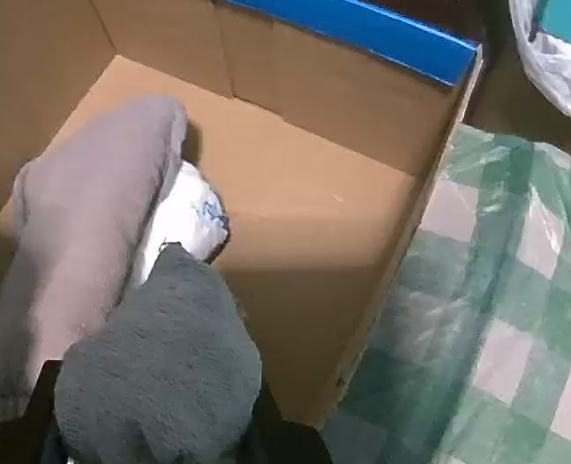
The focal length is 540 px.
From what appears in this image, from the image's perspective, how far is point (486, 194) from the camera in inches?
11.24

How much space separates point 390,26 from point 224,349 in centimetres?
16.2

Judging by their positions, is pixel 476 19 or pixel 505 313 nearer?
pixel 505 313

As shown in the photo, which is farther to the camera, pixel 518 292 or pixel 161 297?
pixel 518 292

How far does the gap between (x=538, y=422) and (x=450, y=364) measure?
6.0 centimetres

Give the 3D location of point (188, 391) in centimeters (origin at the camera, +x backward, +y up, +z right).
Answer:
(-8.4, -2.6, -1.5)

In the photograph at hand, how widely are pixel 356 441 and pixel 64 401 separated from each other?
0.18 metres

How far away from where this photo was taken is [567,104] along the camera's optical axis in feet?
1.39

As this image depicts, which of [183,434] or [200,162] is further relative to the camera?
[200,162]

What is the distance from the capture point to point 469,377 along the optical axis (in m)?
0.24

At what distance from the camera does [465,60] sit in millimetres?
201

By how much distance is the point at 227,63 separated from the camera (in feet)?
0.95

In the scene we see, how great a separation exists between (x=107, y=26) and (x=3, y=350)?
219mm

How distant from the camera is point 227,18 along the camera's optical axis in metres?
0.25

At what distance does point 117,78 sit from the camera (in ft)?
1.09

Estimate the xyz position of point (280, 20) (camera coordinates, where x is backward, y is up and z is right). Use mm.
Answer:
(-236, 95, 1)

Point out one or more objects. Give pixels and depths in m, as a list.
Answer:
- grey sock (160, 370): 0.084 m

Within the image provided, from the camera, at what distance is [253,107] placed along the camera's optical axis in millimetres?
319
